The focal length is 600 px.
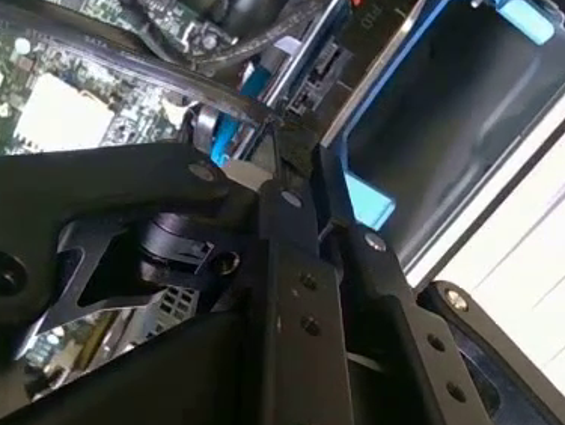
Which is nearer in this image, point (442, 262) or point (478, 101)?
point (442, 262)

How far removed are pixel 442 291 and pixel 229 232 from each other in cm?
4.3

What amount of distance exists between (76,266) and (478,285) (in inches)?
13.40

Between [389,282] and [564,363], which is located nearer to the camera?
[389,282]

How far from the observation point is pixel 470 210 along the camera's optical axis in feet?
0.60

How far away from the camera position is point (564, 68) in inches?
7.08

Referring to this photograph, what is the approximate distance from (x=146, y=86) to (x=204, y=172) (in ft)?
0.75

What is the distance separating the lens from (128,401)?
0.07 meters

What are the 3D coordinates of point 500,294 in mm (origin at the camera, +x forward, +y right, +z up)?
(391, 142, -53)

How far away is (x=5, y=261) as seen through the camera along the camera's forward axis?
71 millimetres

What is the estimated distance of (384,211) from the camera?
19.7cm

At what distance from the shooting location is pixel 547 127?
16.9 centimetres

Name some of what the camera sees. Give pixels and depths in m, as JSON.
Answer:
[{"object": "small blue connector", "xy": [222, 136], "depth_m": 0.228}]

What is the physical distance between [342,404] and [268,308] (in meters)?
0.02

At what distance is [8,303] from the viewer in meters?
0.07

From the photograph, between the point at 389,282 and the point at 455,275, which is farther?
the point at 455,275

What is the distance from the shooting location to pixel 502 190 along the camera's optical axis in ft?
0.59

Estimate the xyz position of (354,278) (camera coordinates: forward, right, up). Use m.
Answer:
(0.114, 0.014, -0.012)
